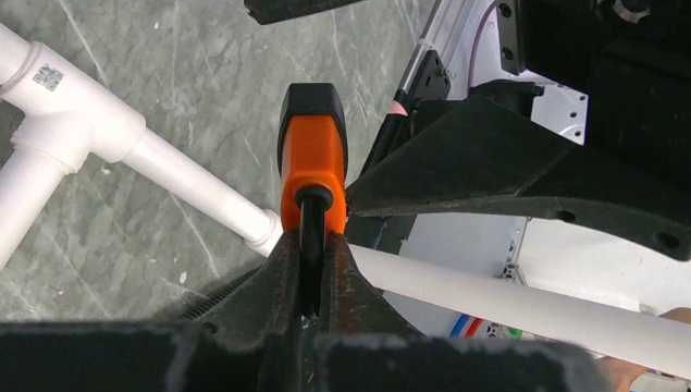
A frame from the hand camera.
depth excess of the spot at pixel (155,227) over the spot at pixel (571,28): 144mm.
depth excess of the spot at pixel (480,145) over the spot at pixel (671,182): 32mm.
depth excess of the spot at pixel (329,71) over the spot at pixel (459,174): 260mm.
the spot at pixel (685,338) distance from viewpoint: 216mm.
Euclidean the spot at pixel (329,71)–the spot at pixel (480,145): 280mm.
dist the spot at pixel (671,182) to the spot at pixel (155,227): 285mm.
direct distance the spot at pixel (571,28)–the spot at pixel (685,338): 152mm.
